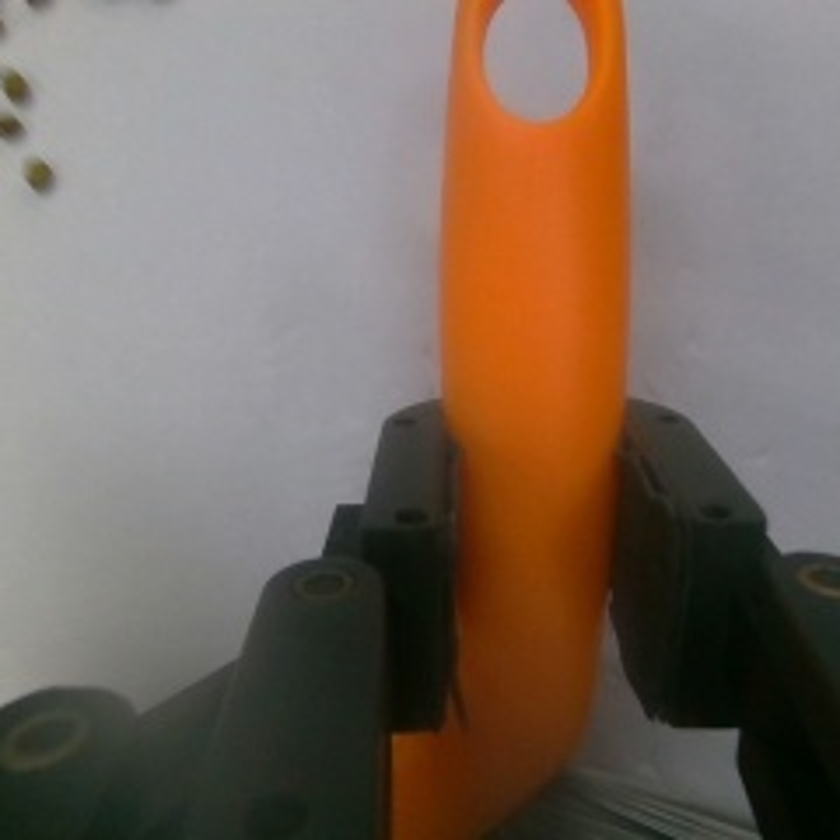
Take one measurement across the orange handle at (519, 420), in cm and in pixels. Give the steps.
Physical size ≈ 2.0 cm
Endpoints: (446, 414), (617, 429)
Size in the image = √((617 - 446)² + (429 - 414)²) = 172 px
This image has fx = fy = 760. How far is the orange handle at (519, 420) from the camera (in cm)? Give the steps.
Depth = focal length × physical size / size in the image = 760 × 2.0 / 172 = 8.8 cm
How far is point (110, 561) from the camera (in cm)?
12.5
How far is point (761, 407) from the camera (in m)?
0.126
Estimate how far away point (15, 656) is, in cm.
12.2
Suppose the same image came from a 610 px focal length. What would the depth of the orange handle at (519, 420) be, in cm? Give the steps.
Depth = focal length × physical size / size in the image = 610 × 2.0 / 172 = 7.1 cm
